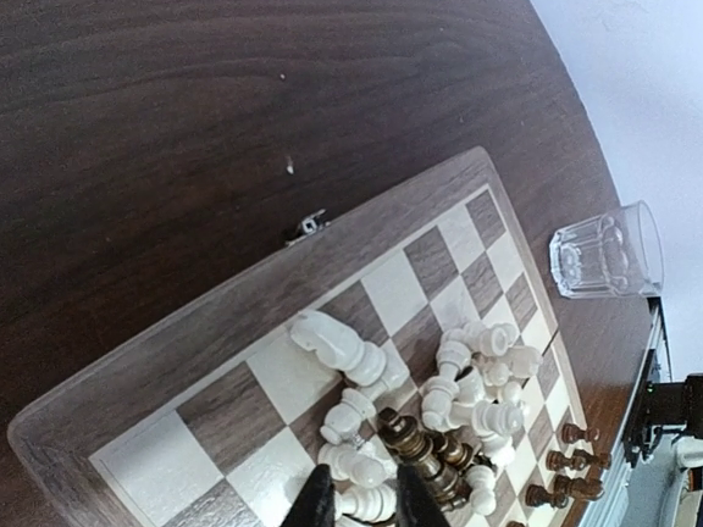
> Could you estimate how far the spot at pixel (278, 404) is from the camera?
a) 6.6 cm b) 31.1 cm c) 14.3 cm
c
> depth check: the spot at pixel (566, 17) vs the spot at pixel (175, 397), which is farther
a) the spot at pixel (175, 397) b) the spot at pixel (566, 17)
b
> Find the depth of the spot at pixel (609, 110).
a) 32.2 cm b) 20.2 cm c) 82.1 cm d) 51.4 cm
d
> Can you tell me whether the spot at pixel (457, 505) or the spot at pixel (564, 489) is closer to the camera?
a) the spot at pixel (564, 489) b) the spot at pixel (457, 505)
b
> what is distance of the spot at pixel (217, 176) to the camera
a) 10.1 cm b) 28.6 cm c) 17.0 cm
c
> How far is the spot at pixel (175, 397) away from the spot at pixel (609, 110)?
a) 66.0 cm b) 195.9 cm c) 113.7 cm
a
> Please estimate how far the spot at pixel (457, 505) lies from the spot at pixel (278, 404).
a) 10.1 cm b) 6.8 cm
a
